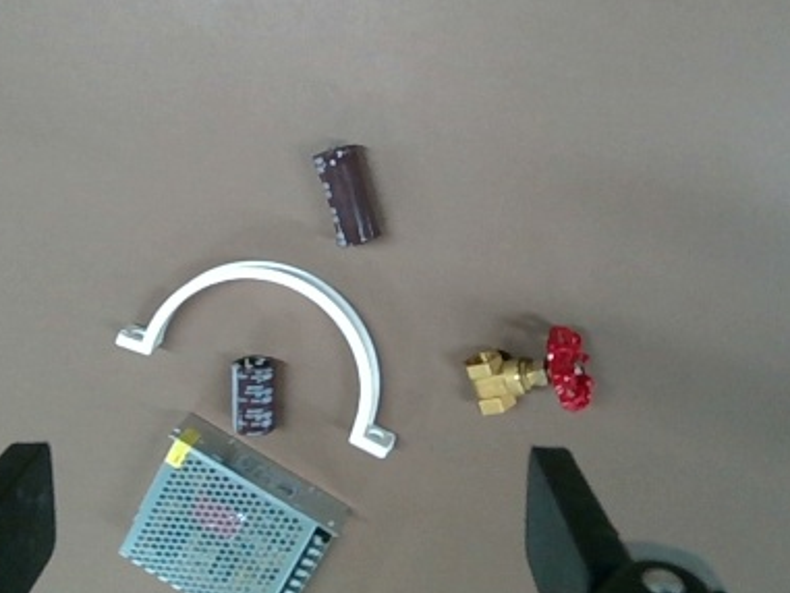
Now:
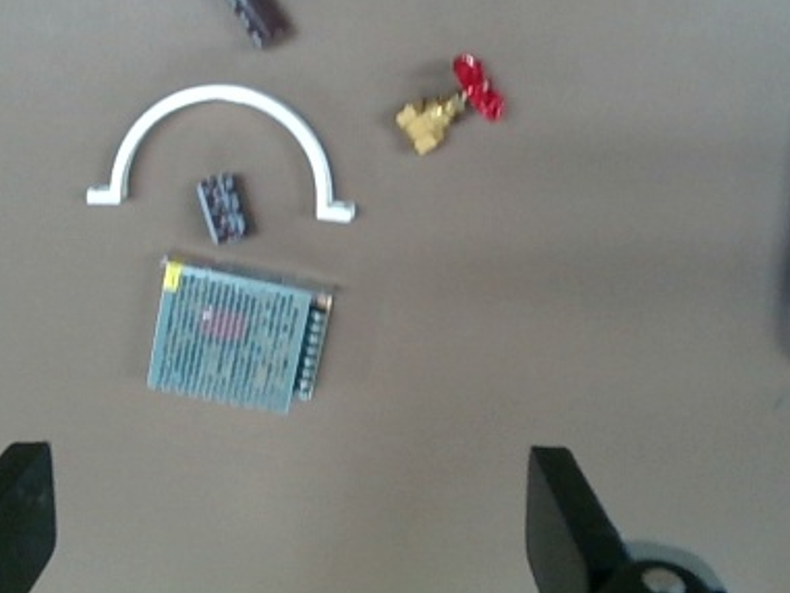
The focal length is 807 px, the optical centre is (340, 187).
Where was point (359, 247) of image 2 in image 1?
[387, 481]
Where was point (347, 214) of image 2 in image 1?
[384, 444]
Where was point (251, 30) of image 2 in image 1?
[338, 226]
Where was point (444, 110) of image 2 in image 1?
[523, 379]
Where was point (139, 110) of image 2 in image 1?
[199, 267]
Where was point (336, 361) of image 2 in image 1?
[326, 589]
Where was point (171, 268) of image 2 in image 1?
[182, 439]
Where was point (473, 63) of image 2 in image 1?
[571, 341]
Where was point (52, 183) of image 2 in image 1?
[86, 310]
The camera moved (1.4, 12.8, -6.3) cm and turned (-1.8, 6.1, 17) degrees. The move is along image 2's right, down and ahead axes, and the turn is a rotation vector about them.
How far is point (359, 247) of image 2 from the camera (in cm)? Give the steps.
Match in image 1: (387, 481)
Lens distortion: small
Without the rotation = (387, 481) rotated by (1.8, -6.1, -17) degrees = (381, 438)
Disparity in y = 438 − 247 = 191 px
Pixels from centre = 438 − 187 = 251 px
Depth = (focal length × move down − pixels from centre × move ahead) / disparity = (807 × 12.8 − 251 × (-6.3)) / 191 = (10329.6 − (-1581.3)) / 191 = 11910.9 / 191 = 62.4 cm
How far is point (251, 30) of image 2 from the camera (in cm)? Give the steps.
Match in image 1: (338, 226)
Lens distortion: small
Without the rotation = (338, 226) rotated by (1.8, -6.1, -17) degrees = (261, 213)
Disparity in y = 213 − 30 = 183 px
Pixels from centre = 213 − 187 = 26 px
Depth = (focal length × move down − pixels from centre × move ahead) / disparity = (807 × 12.8 − 26 × (-6.3)) / 183 = (10329.6 − (-163.8)) / 183 = 10493.4 / 183 = 57.3 cm
